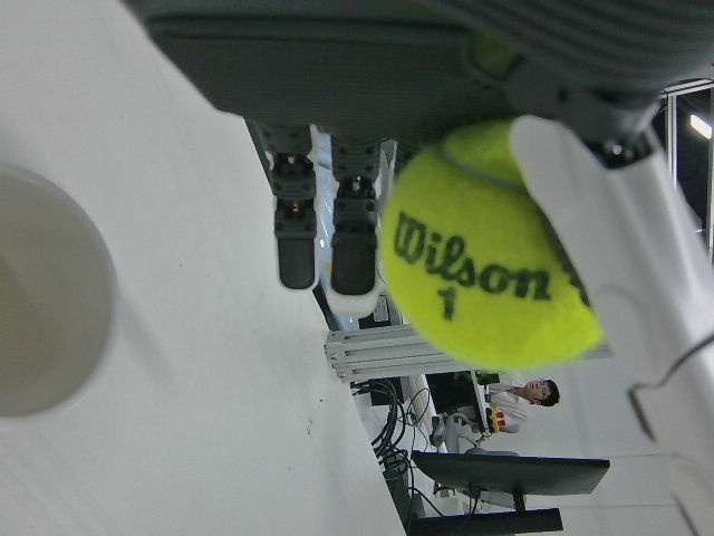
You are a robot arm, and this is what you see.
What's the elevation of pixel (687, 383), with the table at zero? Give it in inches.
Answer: Around 11.0 inches
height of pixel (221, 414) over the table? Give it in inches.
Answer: Around 0.0 inches
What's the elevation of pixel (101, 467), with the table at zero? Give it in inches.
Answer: Around 0.0 inches
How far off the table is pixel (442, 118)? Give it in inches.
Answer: Around 9.9 inches
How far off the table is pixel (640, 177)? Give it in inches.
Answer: Around 11.0 inches
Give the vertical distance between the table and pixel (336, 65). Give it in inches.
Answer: Around 9.3 inches
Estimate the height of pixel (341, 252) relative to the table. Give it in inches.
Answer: Around 8.0 inches
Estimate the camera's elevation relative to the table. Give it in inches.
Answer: Around 10.2 inches
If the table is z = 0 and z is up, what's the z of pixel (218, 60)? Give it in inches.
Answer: Around 8.6 inches
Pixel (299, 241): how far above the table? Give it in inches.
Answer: Around 7.5 inches
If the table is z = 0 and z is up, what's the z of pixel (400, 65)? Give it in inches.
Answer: Around 9.7 inches
